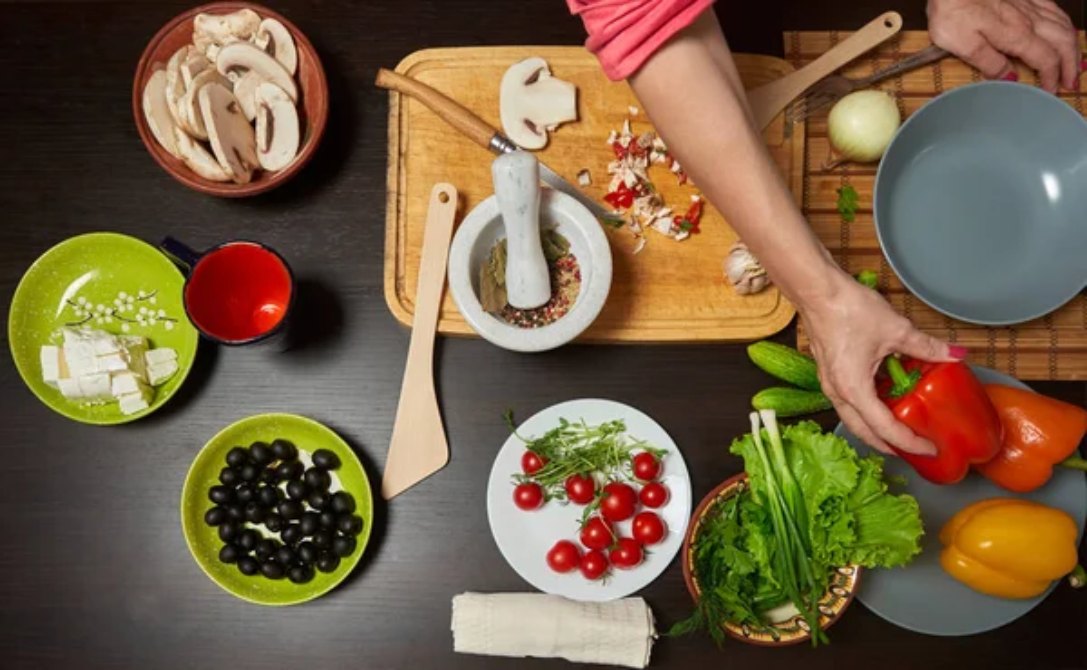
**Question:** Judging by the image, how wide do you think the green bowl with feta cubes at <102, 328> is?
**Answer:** Approximately 173mm.

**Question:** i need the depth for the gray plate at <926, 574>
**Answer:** Close to 1073mm.

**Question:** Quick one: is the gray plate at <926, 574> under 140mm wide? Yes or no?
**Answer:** no

